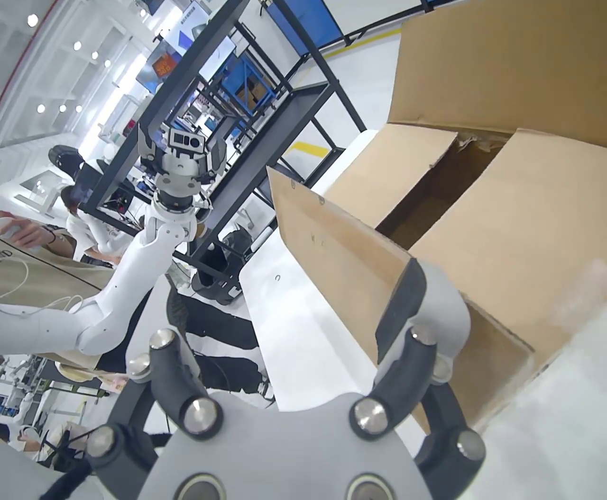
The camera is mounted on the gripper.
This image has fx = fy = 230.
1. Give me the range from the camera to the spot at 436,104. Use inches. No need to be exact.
10 inches
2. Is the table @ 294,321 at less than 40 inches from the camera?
yep
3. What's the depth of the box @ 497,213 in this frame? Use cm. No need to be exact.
17 centimetres
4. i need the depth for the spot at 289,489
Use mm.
45 millimetres
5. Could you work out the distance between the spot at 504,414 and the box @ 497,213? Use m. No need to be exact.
0.22 metres
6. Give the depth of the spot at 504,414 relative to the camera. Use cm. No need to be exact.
23 centimetres
